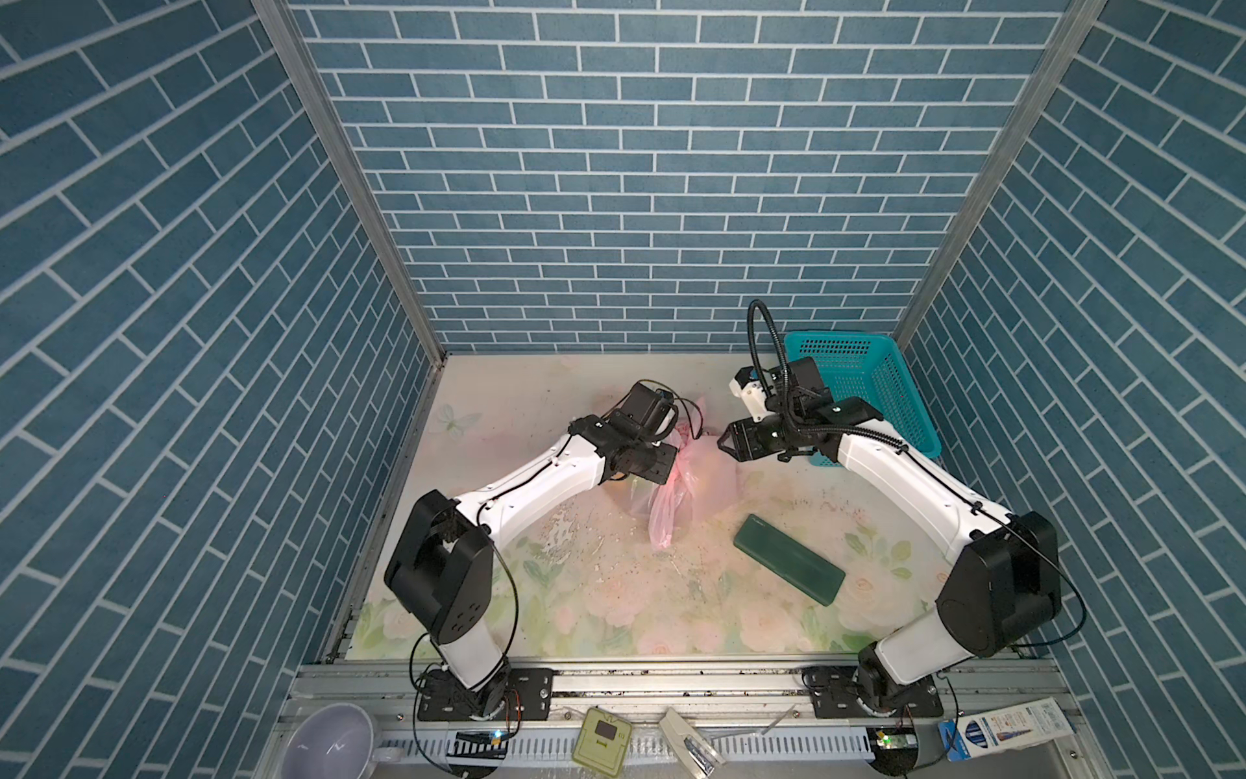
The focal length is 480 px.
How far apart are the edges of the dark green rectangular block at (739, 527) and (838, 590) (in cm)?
19.8
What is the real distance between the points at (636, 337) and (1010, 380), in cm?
79.6
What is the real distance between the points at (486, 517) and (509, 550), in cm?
47.6
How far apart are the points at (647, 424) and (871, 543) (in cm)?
54.9
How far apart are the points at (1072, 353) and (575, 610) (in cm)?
91.2
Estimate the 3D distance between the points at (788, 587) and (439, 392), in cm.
90.0
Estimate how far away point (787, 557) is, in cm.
88.5
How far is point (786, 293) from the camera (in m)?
1.139
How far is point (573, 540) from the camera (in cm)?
92.1
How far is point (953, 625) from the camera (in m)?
0.484
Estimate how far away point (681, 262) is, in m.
1.072
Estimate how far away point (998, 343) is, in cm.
90.8
